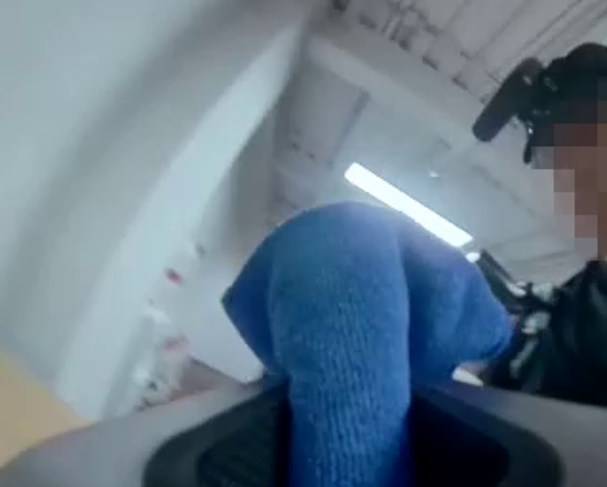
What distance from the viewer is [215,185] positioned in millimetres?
1471

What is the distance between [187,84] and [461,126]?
152.9cm

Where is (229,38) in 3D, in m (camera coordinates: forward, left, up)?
(1.137, 0.360, 0.937)

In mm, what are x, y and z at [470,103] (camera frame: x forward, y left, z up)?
(1574, -1089, 927)

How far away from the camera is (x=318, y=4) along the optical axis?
134.6 cm

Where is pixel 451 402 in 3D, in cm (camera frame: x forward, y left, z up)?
(6.8, -4.0, -4.5)

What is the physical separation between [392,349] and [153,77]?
4.141 ft

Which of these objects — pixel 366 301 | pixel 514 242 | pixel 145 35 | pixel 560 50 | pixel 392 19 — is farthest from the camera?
pixel 514 242

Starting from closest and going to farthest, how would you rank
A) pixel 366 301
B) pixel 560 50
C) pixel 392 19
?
pixel 366 301 < pixel 560 50 < pixel 392 19

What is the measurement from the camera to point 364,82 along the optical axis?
1.623 metres

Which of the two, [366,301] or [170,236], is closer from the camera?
[366,301]

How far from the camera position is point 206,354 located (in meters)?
3.111

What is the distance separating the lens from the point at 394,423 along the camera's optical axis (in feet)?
0.245

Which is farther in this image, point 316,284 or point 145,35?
point 145,35

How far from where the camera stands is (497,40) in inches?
47.58

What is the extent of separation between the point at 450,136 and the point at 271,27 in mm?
1247

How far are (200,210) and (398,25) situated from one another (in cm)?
164.1

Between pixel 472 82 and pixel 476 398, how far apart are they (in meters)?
2.132

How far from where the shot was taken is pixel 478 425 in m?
0.056

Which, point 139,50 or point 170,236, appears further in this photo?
point 170,236

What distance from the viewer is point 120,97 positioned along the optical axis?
866 mm

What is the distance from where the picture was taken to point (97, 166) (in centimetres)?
93.1

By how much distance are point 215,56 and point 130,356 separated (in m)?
1.603
